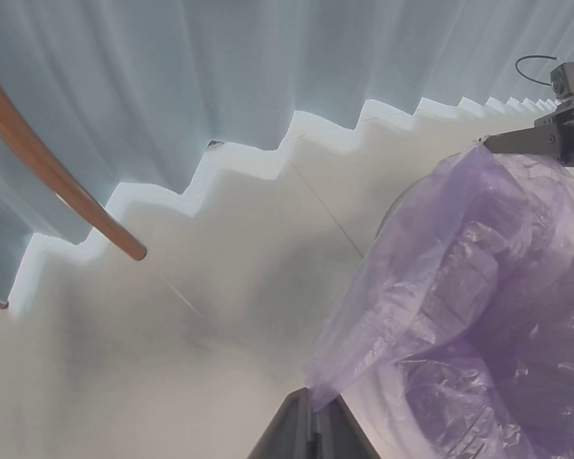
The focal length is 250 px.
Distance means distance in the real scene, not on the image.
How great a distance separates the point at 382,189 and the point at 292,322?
0.30m

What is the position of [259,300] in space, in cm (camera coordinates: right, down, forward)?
(-4.0, 10.0, 34.4)

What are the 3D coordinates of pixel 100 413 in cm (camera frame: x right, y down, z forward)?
(-27.9, 25.1, 24.7)

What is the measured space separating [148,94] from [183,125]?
9.2 cm

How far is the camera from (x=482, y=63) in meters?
0.52

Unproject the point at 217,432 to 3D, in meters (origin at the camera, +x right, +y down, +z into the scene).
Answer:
(-0.095, 0.254, 0.246)

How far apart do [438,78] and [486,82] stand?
25.0cm

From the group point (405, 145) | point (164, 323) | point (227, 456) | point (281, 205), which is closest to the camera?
point (227, 456)

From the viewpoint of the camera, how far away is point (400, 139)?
1.809 feet

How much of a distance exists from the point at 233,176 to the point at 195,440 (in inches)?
17.22

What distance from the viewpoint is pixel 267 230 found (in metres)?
0.41

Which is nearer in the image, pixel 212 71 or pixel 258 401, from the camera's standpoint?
pixel 258 401

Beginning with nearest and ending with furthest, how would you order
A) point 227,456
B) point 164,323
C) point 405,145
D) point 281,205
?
point 227,456
point 164,323
point 281,205
point 405,145

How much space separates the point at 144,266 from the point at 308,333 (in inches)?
11.12

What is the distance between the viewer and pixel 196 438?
240 millimetres

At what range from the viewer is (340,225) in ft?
1.35

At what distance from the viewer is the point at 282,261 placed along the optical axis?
0.38m

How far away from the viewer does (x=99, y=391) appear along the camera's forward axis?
0.27 metres

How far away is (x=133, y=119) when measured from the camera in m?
0.29

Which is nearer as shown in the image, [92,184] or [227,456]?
[227,456]

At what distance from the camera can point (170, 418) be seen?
0.25 meters

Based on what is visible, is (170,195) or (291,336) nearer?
(291,336)

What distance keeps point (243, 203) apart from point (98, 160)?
0.27m
